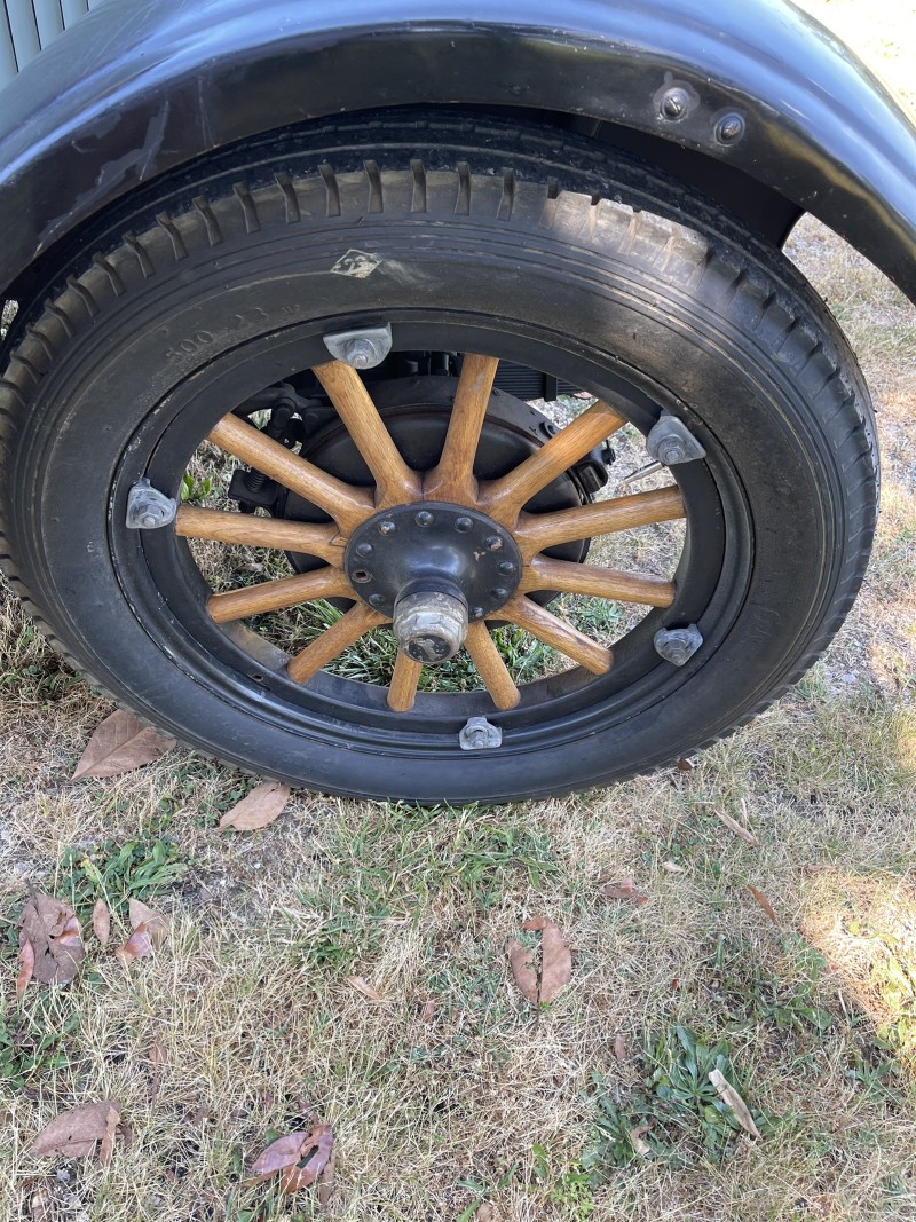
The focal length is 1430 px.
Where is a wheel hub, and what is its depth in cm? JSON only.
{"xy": [433, 572], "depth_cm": 126.9}
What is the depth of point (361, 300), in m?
1.084
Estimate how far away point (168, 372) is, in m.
1.114
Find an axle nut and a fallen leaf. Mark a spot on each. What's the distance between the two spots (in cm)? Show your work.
Axle nut: pixel (431, 625), depth ≈ 125.2 cm
Fallen leaf: pixel (121, 747), depth ≈ 151.0 cm
Offset across the image ≈ 35.6 cm
Depth offset = 151.0 − 125.2 = 25.8 cm
Straight-line distance = √(offset across the image² + depth offset²) = √(35.6² + 25.8²) = 44.0 cm
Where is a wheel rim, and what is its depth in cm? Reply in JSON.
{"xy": [400, 490], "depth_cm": 123.7}
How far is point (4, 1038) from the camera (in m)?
1.278
